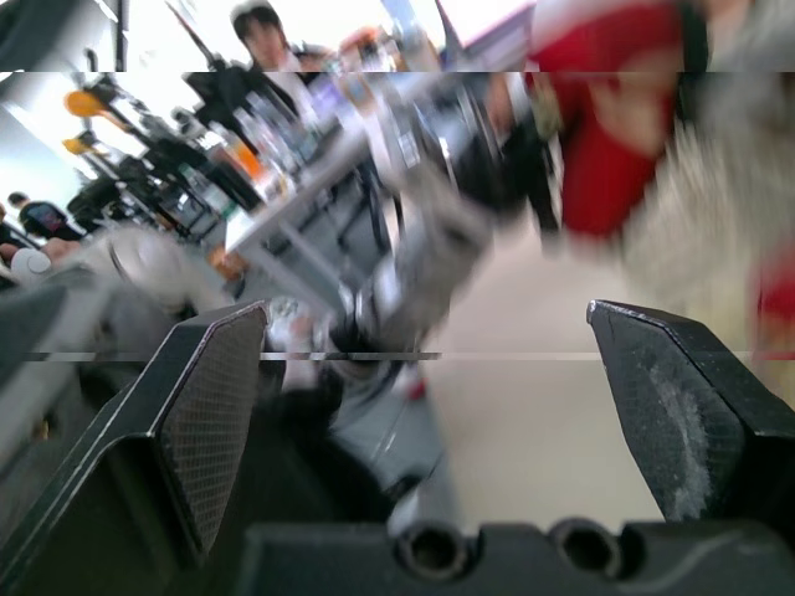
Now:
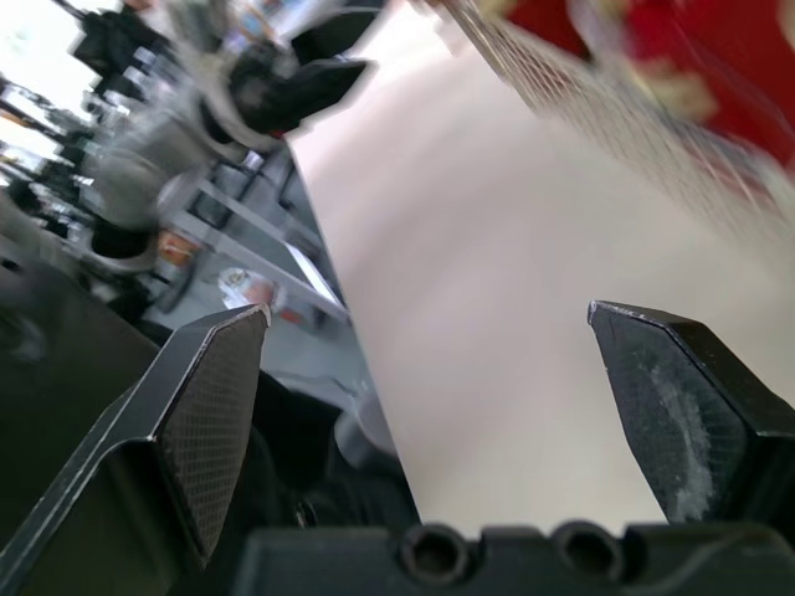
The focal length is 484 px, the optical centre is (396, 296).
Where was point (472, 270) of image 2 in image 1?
[569, 433]
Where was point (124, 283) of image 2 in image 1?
hidden
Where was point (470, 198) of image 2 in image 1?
[572, 361]
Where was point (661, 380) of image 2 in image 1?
on the gripper
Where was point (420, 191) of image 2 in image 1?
[523, 336]
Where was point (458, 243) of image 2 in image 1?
[558, 402]
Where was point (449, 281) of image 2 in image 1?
[545, 436]
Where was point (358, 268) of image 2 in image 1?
[454, 389]
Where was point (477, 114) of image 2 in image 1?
[587, 280]
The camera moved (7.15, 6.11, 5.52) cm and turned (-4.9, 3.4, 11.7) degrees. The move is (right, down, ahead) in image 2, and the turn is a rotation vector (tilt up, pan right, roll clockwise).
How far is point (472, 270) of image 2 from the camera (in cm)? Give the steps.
Same point in image 1: (569, 433)
Lens distortion: small
Corrected for the turn = (569, 433) rotated by (4.9, -3.4, -11.7) degrees = (554, 354)
Parallax in y = 354 - 270 = 84 px
Pixels from centre = 354 - 296 = 58 px
Depth = (focal length * move down - pixels from centre * move ahead) / parallax = (484 * 6.11 - 58 * 5.52) / 84 = (2957.24 - 320.16) / 84 = 2637.08 / 84 = 31.4 cm
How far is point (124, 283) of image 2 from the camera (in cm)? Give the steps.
Same point in image 1: hidden, so can't triangulate
Depth ~ 40.9 cm
